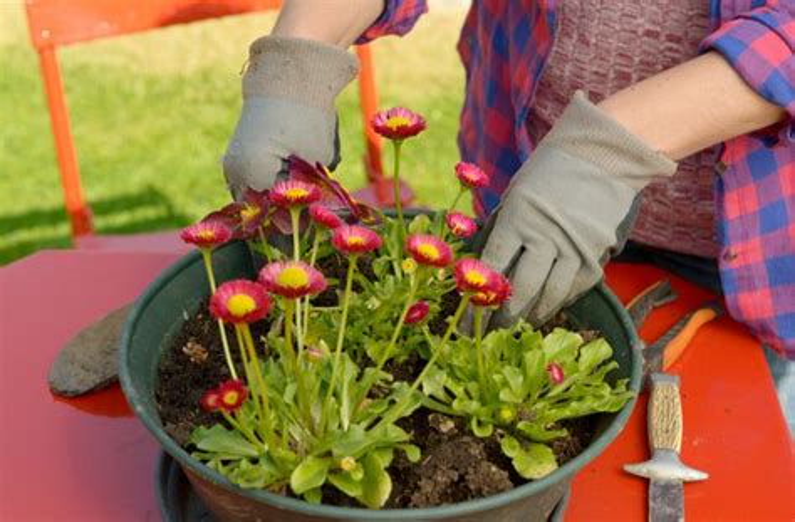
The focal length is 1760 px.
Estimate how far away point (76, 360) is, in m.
1.357
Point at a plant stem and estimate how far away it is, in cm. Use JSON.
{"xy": [339, 338], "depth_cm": 112.2}
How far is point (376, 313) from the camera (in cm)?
119.3
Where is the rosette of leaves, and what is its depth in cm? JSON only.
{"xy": [525, 390], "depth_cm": 114.2}
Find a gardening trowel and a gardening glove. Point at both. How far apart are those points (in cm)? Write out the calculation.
Gardening trowel: at (89, 356), depth ≈ 135.6 cm
Gardening glove: at (569, 210), depth ≈ 121.6 cm
Difference in the image plane ≈ 37.1 cm
Depth difference = 135.6 − 121.6 = 14.0 cm
Total distance = √(difference in the image plane² + depth difference²) = √(37.1² + 14.0²) = 39.7 cm
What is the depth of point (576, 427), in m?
1.171
